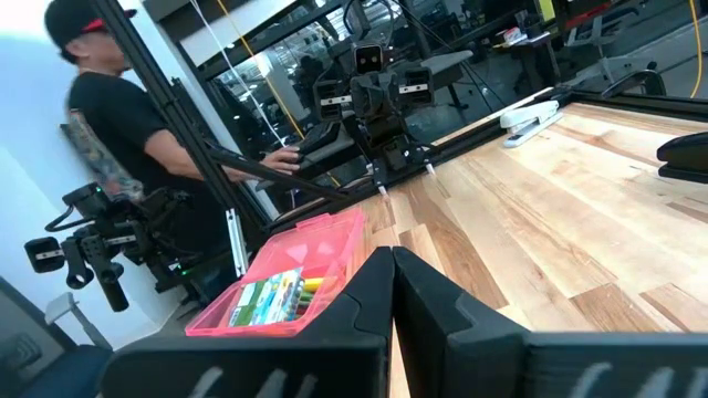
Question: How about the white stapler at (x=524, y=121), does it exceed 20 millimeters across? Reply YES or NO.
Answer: YES

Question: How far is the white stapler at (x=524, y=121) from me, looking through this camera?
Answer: Roughly 656 millimeters.

